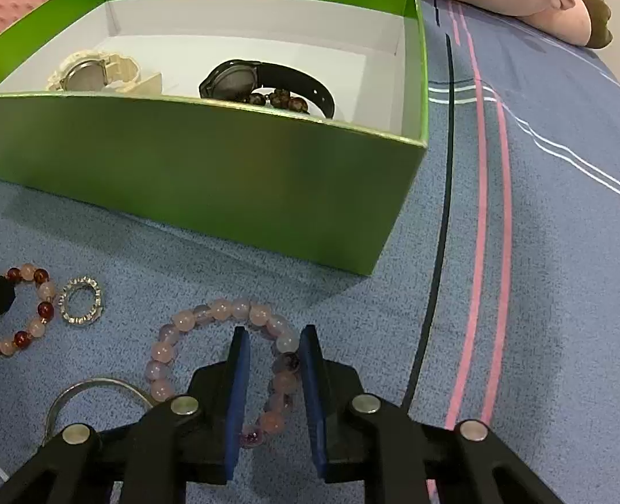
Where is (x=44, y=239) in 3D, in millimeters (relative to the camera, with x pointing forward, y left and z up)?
(144, 135, 6)

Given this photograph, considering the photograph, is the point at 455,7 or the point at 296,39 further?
the point at 455,7

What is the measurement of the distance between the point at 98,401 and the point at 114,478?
6.7cm

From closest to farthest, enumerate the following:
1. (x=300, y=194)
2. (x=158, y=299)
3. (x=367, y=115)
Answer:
(x=300, y=194) < (x=158, y=299) < (x=367, y=115)

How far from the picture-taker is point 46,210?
154 mm

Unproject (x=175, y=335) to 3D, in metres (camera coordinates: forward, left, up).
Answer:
(0.128, 0.052, -0.033)

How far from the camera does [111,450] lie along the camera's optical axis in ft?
0.20

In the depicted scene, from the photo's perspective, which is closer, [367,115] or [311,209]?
[311,209]

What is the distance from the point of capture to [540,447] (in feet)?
0.36

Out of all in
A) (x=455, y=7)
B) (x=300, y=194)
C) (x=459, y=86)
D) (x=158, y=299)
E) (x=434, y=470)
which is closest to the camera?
(x=434, y=470)

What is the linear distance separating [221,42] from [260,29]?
34 millimetres

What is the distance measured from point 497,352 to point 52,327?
19.3 centimetres

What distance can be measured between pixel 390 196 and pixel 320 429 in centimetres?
6.8

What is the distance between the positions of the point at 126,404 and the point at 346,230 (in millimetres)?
105

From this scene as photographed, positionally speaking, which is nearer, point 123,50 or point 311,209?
point 311,209

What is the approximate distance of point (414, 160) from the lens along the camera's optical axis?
0.297 ft

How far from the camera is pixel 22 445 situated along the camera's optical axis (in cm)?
9.3

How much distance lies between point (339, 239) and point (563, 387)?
127mm

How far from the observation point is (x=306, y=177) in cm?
10.6

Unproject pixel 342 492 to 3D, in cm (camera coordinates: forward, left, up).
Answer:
(10.3, -1.4, -8.4)

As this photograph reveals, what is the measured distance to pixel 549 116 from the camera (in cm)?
23.8

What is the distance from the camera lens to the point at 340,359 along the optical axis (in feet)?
0.42

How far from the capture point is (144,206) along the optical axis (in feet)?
0.47
